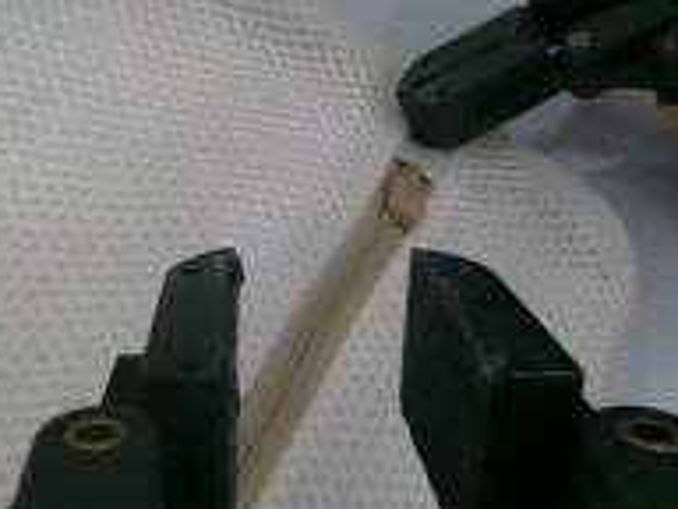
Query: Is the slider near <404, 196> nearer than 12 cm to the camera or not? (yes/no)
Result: No
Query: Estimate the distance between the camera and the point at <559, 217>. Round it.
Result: The camera is 23 cm from the point at <559, 217>.
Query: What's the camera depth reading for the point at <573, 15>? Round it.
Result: Maybe 22 cm.
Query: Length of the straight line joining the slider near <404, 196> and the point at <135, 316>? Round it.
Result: Looks like 8 cm.
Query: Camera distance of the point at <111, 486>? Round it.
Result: Maybe 6 cm.
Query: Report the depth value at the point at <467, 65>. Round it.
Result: It's about 22 cm away.
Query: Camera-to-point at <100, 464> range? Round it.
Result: Around 7 cm.
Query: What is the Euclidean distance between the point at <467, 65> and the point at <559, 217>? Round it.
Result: Just about 5 cm.
